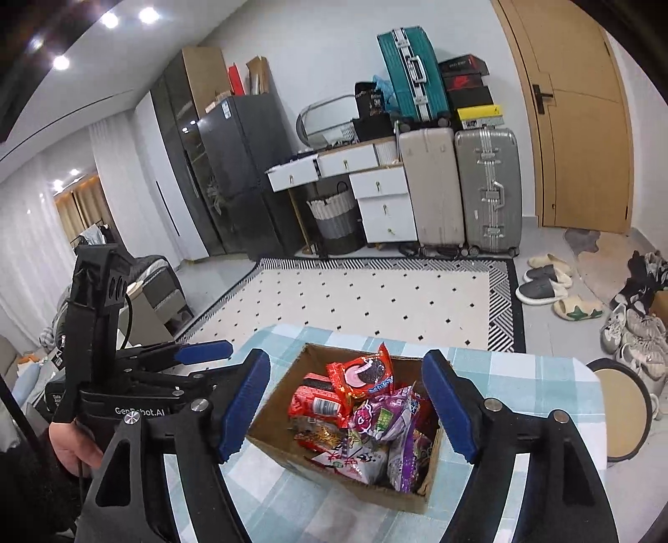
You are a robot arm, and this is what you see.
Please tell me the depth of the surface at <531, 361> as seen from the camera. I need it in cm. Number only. 33.0
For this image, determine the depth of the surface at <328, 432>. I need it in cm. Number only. 28.1
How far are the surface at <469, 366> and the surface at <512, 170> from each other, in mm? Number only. 1303
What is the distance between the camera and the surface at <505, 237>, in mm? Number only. 1346
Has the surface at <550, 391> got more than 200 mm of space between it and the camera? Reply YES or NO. YES
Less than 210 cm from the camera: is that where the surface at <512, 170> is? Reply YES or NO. YES
